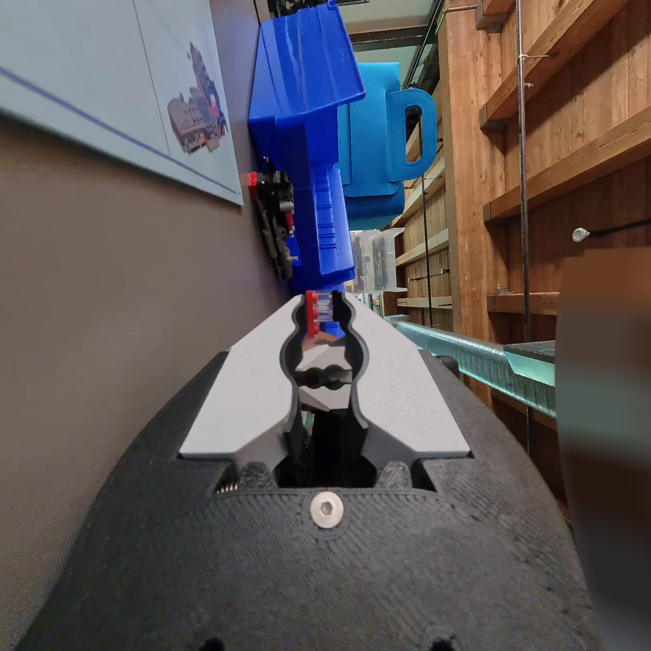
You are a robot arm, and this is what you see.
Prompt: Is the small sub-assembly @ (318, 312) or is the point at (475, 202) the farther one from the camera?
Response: point at (475, 202)

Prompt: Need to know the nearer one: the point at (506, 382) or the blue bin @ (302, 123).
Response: blue bin @ (302, 123)

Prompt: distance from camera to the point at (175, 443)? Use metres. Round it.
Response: 0.07

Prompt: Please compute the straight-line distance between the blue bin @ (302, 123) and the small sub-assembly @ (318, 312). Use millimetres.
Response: 183

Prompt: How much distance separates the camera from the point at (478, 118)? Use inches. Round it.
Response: 144

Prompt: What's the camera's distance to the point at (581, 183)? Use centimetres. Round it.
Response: 255

